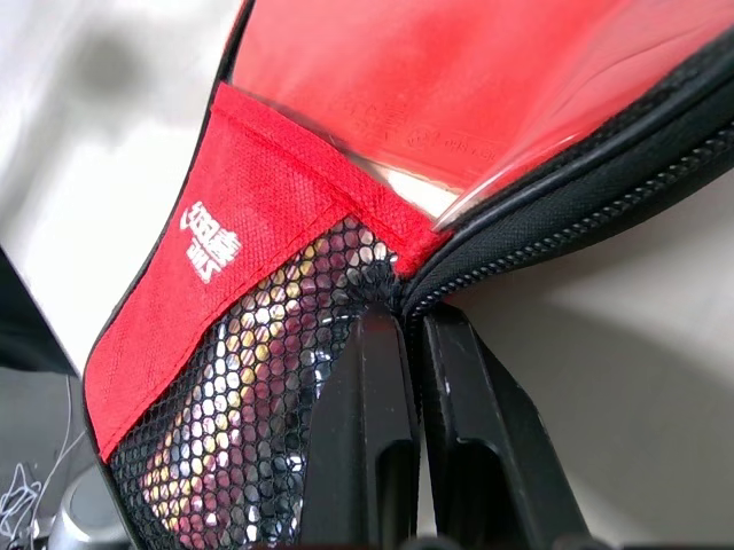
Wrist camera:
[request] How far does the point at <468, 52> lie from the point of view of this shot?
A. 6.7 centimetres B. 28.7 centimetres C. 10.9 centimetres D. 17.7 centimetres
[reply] C
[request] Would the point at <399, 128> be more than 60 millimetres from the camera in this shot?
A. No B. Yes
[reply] B
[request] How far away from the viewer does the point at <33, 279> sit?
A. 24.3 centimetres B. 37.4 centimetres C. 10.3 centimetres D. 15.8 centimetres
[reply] A
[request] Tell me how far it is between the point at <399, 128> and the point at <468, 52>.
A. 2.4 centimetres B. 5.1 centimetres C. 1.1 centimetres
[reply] A
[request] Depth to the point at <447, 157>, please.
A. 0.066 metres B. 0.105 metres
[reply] B
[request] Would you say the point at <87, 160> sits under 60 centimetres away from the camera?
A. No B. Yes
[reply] B
